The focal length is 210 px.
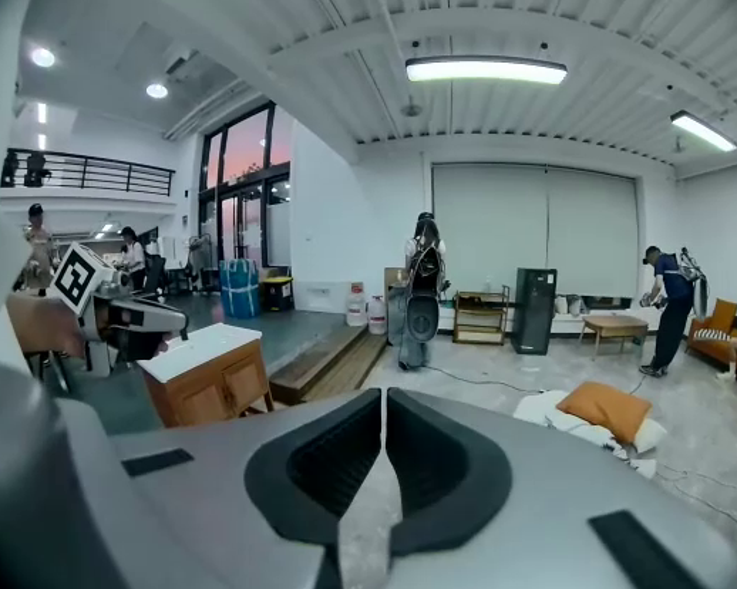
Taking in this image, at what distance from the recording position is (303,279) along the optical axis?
3698mm

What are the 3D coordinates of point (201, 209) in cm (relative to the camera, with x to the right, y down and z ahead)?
(-469.0, -229.9, 502.4)

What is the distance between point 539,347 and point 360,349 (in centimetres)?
217.3

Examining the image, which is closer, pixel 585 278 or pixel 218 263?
pixel 585 278

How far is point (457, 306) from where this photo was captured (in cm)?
273.4

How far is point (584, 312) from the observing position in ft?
7.350

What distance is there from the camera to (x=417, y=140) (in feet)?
8.610

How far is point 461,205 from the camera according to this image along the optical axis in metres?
2.805

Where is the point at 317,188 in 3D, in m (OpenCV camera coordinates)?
(-0.869, -1.769, 3.376)

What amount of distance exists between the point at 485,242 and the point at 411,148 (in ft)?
5.691

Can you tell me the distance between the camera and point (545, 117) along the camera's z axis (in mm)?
1615

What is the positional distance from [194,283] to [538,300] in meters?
7.374

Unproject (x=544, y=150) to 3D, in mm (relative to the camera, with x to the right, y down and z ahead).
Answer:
(2398, -2016, 2072)

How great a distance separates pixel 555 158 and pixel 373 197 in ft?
8.992

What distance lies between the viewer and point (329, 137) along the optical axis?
7.569ft

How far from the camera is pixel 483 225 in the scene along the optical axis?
274.3 cm

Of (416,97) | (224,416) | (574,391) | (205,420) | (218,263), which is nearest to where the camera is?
(205,420)

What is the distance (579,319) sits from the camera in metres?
2.260

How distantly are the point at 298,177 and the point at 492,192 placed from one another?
3.225 metres

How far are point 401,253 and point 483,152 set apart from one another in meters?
1.881

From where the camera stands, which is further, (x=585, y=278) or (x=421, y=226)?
(x=585, y=278)

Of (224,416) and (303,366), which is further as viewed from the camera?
(303,366)

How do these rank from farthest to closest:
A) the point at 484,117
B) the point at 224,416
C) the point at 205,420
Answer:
the point at 484,117
the point at 224,416
the point at 205,420
